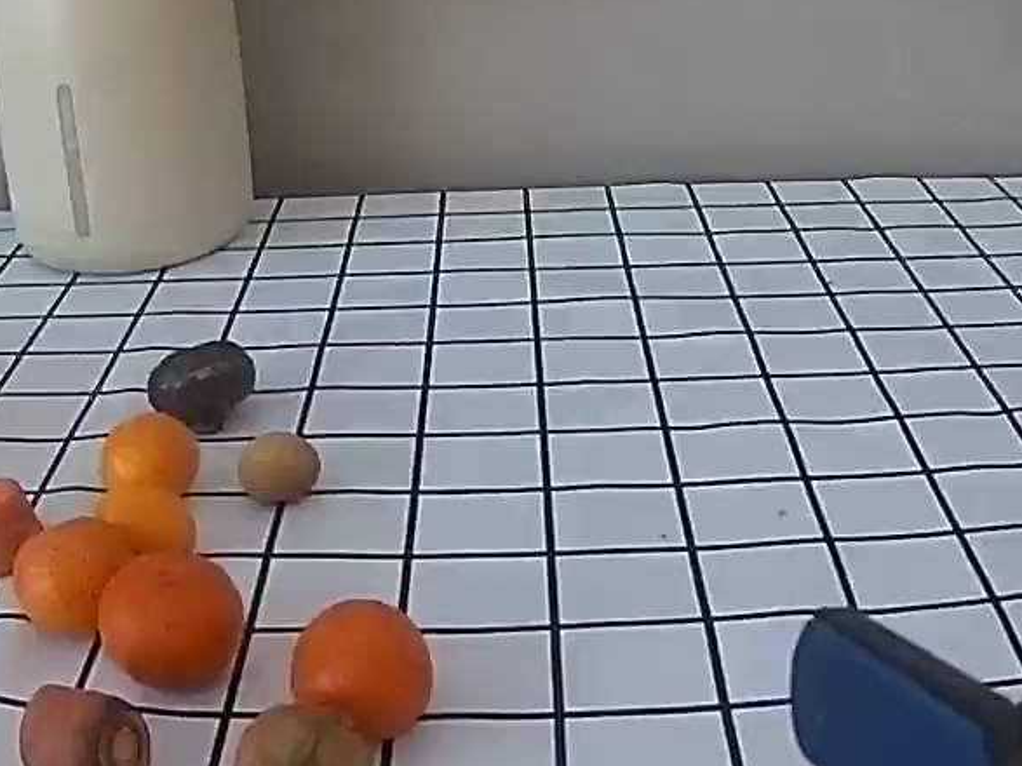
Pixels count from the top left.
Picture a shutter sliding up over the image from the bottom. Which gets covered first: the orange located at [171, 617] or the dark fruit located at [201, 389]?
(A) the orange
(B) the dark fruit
A
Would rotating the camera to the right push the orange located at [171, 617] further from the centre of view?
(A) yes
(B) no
A
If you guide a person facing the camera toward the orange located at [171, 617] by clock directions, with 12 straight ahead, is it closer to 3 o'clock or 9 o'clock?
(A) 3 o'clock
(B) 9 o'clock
A
